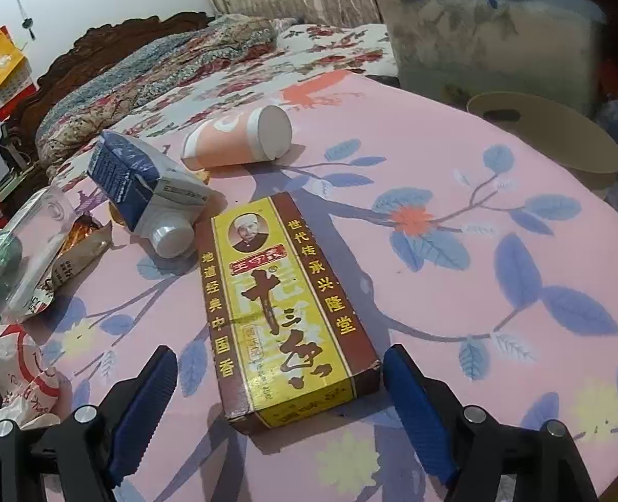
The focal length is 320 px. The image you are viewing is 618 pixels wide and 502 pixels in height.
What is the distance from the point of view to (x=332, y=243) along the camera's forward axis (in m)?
0.185

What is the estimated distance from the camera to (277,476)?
100 mm

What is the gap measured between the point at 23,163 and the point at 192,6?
1704 mm

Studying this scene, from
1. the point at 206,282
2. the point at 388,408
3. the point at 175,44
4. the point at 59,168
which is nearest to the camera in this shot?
the point at 388,408

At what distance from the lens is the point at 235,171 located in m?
0.277

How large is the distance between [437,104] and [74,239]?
39.0cm

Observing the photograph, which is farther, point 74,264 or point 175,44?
point 175,44

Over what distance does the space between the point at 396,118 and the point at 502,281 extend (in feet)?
0.706

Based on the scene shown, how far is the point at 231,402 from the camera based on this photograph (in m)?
0.101

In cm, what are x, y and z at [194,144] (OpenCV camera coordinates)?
(-10.4, -10.1, 27.0)

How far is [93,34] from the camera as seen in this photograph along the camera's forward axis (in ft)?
4.651

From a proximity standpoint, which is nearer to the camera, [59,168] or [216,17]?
[59,168]

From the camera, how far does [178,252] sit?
0.634 feet

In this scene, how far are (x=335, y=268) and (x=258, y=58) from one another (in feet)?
4.677

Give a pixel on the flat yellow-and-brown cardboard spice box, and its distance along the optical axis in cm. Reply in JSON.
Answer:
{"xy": [285, 312], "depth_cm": 12.6}

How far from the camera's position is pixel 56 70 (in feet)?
4.524

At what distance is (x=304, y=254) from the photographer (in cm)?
14.7

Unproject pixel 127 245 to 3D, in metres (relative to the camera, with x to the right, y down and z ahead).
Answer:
(-0.149, -0.006, 0.231)
